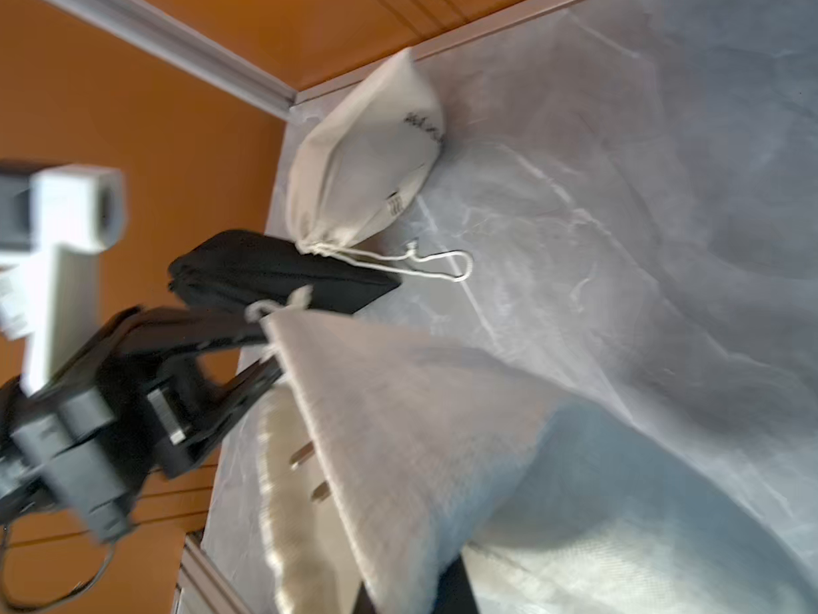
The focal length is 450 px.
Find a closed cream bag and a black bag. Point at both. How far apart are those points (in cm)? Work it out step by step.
Closed cream bag: pixel (371, 169), depth ≈ 43.7 cm
Black bag: pixel (274, 279), depth ≈ 45.8 cm
Gap across the image ≈ 14.2 cm
Depth gap = 45.8 − 43.7 = 2.1 cm
Total distance = √(gap across the image² + depth gap²) = √(14.2² + 2.1²) = 14.4 cm
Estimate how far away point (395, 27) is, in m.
0.60
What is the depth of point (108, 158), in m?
0.65
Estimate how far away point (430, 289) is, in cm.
49.0
